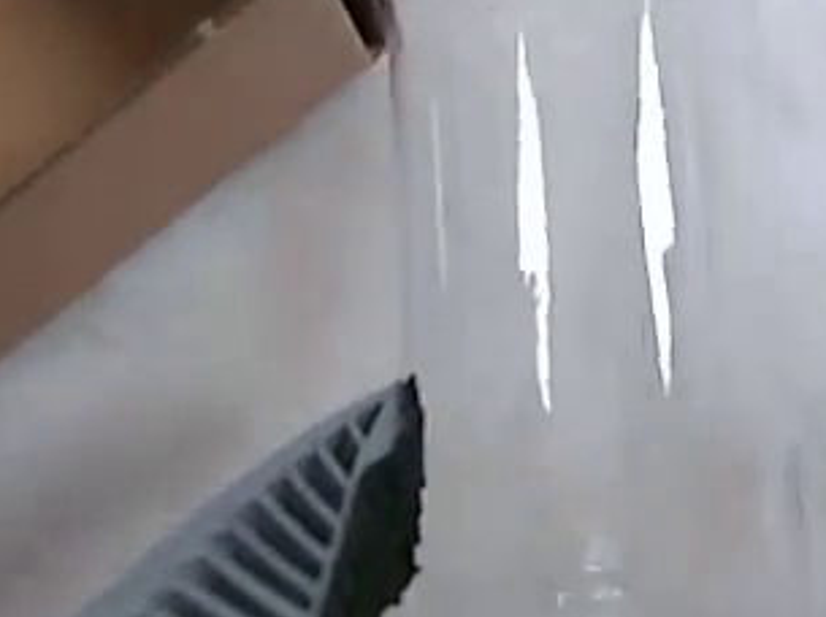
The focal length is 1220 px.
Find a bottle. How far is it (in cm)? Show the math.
Pixel: (607, 504)
Opposite edges: (401, 148), (736, 126)
Size in pixels = √((736 - 401)² + (148 - 126)²) = 336 px
True size ≈ 4.6 cm
Distance from the camera = focal length × true size / size in pixels = 1220 × 4.6 / 336 = 16.7 cm
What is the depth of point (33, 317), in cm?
15.9
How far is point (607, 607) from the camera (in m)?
0.160
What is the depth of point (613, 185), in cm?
16.7
